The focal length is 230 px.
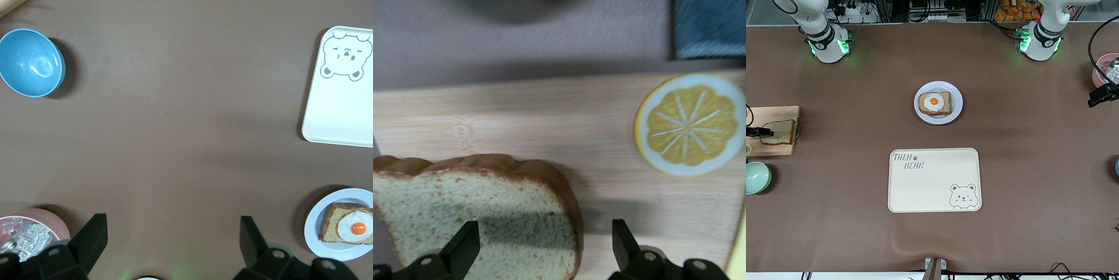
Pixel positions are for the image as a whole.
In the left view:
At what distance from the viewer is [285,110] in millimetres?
550

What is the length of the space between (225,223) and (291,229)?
0.189m

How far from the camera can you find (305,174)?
1.940ft

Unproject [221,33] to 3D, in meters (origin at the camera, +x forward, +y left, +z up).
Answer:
(0.506, -0.075, 0.245)

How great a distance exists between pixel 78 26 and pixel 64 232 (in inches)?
19.20

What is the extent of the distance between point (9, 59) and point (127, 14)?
26.9 centimetres

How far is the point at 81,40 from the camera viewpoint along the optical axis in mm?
504

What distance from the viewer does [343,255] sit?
621 mm

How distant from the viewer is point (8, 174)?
0.574 m

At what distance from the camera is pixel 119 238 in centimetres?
62.4

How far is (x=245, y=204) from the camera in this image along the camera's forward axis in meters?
0.607

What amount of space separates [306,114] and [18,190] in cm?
75.9

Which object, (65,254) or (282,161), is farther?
(282,161)

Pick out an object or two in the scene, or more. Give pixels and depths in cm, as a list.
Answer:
- blue bowl [31, 62]: 50.0 cm

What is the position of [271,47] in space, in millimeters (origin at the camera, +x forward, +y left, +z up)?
(515, -192, 218)

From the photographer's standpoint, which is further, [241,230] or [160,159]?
[160,159]

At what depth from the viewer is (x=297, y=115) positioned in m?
0.554

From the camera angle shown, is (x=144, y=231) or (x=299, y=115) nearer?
(x=299, y=115)
